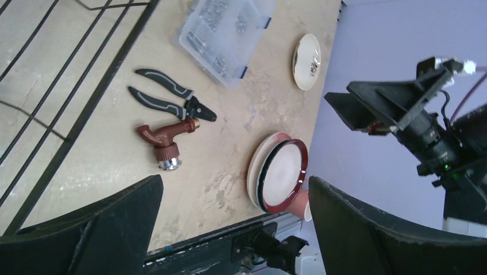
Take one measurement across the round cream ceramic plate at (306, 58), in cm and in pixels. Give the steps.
True size ≈ 15.6 cm
Edges: (306, 34), (306, 90)
Size in pixels = 90 − 34 = 56 px
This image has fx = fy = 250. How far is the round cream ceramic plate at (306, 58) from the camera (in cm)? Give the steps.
Depth = focal length × true size ÷ size in pixels = 250 × 15.6 ÷ 56 = 69.6 cm
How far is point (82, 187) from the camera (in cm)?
33.9
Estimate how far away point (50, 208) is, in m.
0.316
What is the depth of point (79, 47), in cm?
30.0
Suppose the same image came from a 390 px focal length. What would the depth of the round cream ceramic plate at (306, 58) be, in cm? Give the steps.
Depth = focal length × true size ÷ size in pixels = 390 × 15.6 ÷ 56 = 108.6 cm
